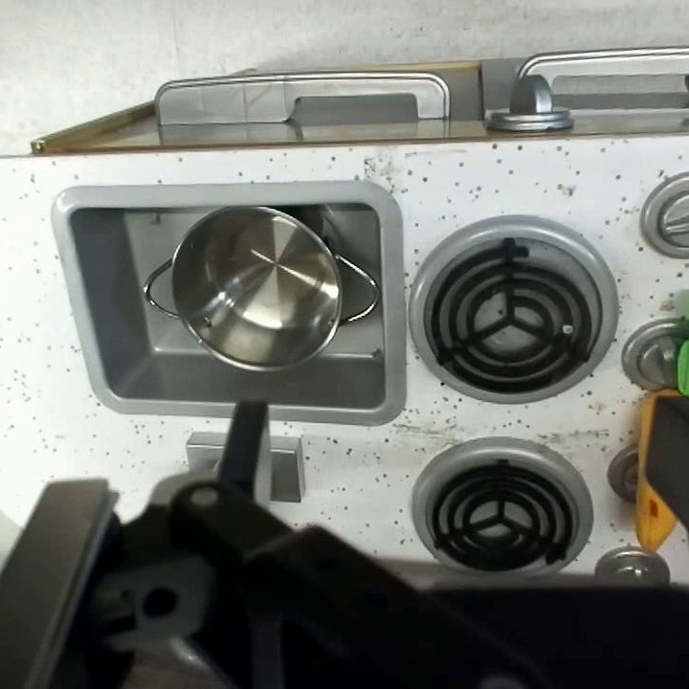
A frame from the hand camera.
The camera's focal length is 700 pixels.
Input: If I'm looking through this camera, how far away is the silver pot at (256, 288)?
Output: 52.2 centimetres, roughly.
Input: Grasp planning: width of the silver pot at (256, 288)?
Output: 13.0 centimetres wide.
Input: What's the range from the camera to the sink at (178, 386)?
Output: 57.0 centimetres, roughly.
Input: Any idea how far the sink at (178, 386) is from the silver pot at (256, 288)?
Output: About 11.3 centimetres apart.
